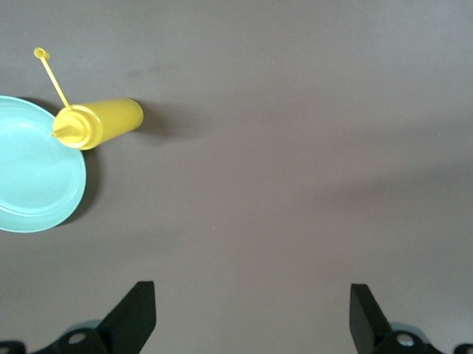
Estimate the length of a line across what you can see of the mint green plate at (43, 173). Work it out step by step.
Actual size ~ 17.9 cm
Opposite edges: (42, 229), (43, 109)
Size in pixels = sqrt((43 - 42)**2 + (229 - 109)**2) = 120 px
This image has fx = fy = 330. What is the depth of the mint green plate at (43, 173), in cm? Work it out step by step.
Depth = focal length * actual size / size in pixels = 330 * 17.9 / 120 = 49.2 cm
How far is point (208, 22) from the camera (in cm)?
45.4
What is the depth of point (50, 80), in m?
0.461
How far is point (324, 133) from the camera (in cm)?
50.2
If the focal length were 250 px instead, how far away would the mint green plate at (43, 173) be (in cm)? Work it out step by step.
Depth = focal length * actual size / size in pixels = 250 * 17.9 / 120 = 37.3 cm
